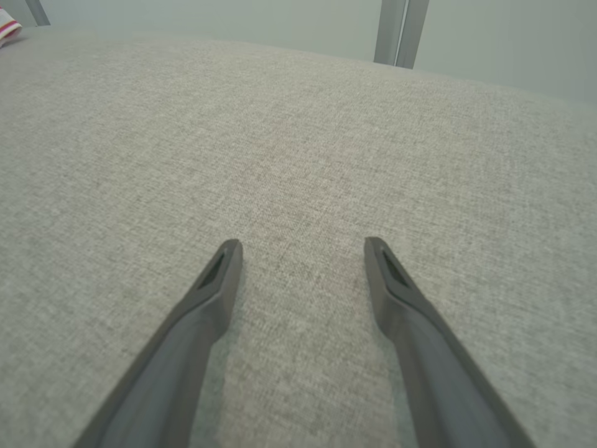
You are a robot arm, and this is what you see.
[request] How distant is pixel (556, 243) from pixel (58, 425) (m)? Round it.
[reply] 0.17 meters
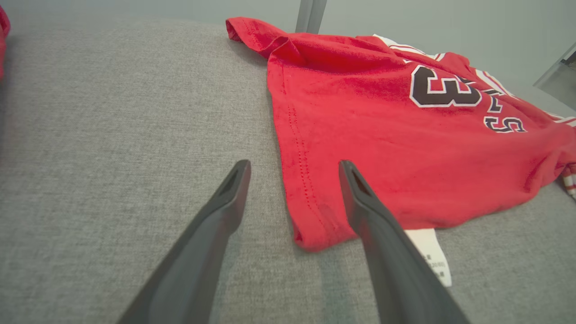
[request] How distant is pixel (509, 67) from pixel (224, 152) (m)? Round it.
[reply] 1.17 meters
